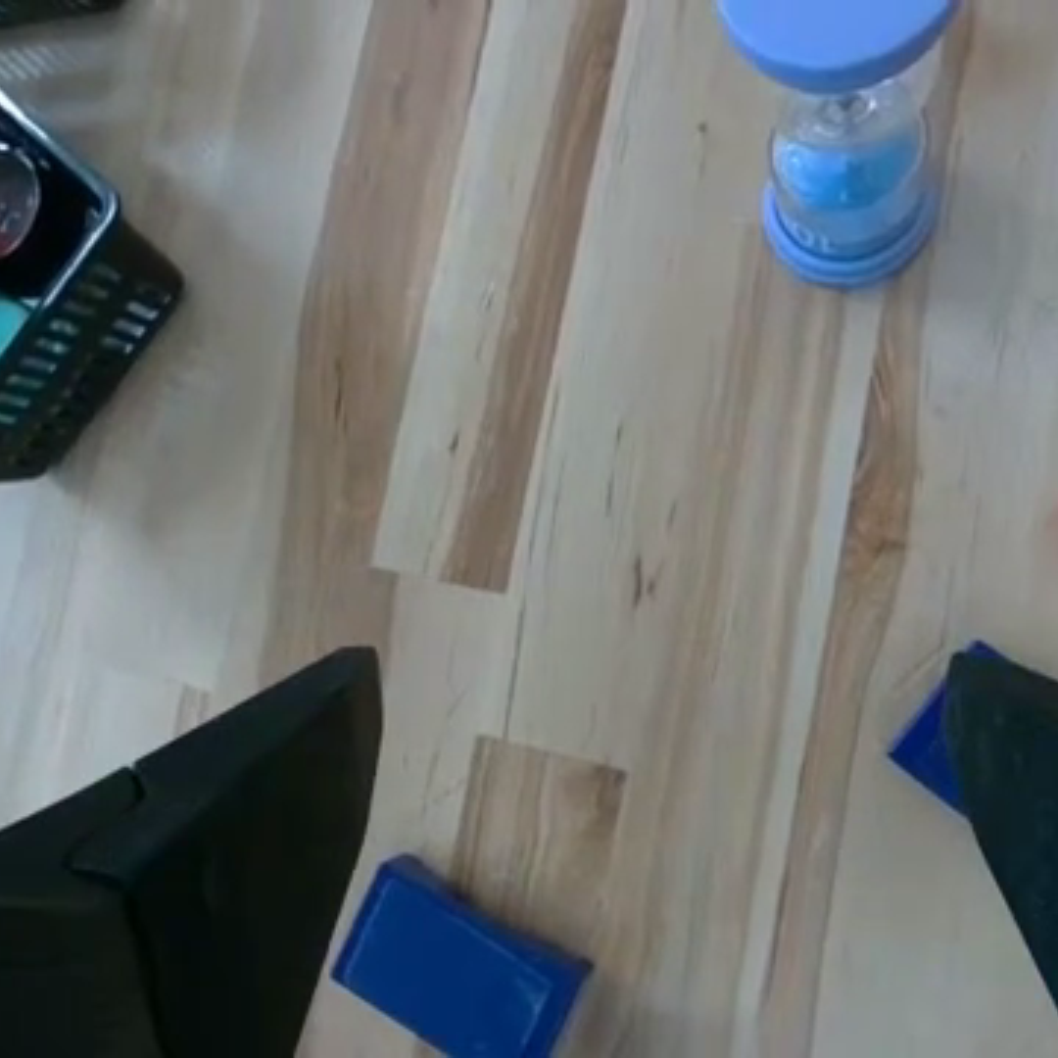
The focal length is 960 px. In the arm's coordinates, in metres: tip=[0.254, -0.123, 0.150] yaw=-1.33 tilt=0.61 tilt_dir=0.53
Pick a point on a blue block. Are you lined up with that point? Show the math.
Blue block: pixel (477, 985)
Going straight down, the gripper lands at: (722, 738)
Error right in the picture ≈ -0.064 m
Error up in the picture ≈ -0.062 m
Picture right, in the arm's axes = (cos(yaw), sin(yaw)) = (cos(-1.33), sin(-1.33)) = (0.238, -0.971)
Picture up, in the arm's axes = (-sin(yaw), cos(yaw)) = (0.971, 0.238)
Move = error right × picture right + error up × picture up = -0.064 × (0.238, -0.971) + (-0.062) × (0.971, 0.238) = (-0.075, 0.047) m
Goal = tip + move = (0.254, -0.123) + (-0.075, 0.047) = (0.179, -0.076) m
Distance to move = √((-0.075)² + 0.047²) = 0.089 m
Lined up (within 0.02 m)? 0.089 ≥ 0.02, so no
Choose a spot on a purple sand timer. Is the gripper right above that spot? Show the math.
Purple sand timer: pixel (847, 48)
Going straight down, the gripper lands at: (722, 738)
Error right in the picture ≈ 0.032 m
Error up in the picture ≈ 0.113 m
Picture right, in the arm's axes = (cos(yaw), sin(yaw)) = (cos(-1.33), sin(-1.33)) = (0.238, -0.971)
Picture up, in the arm's axes = (-sin(yaw), cos(yaw)) = (0.971, 0.238)
Move = error right × picture right + error up × picture up = 0.032 × (0.238, -0.971) + 0.113 × (0.971, 0.238) = (0.117, -0.004) m
Goal = tip + move = (0.254, -0.123) + (0.117, -0.004) = (0.371, -0.127) m
Distance to move = √(0.117² + (-0.004)²) = 0.117 m
Lined up (within 0.02 m)? 0.117 ≥ 0.02, so no
